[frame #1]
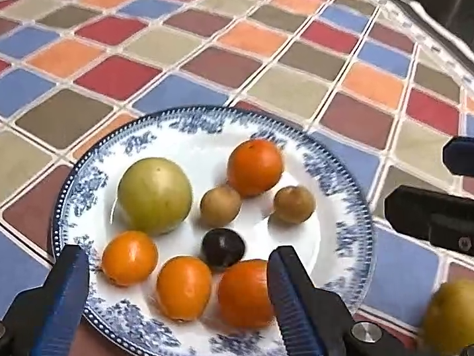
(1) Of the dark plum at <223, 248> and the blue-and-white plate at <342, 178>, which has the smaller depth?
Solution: dark plum
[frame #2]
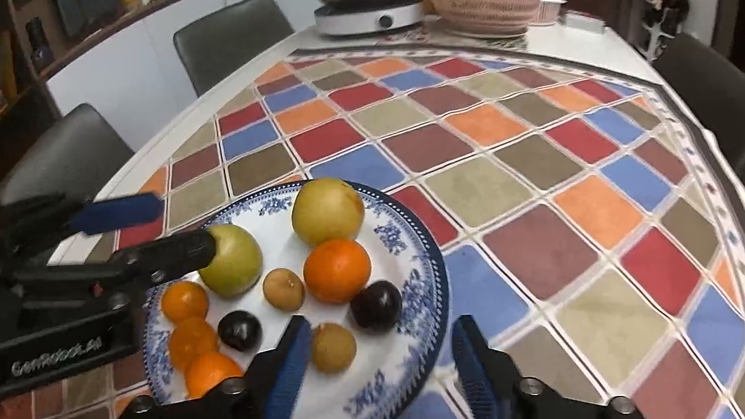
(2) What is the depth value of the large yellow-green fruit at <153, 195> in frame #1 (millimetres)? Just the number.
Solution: 245
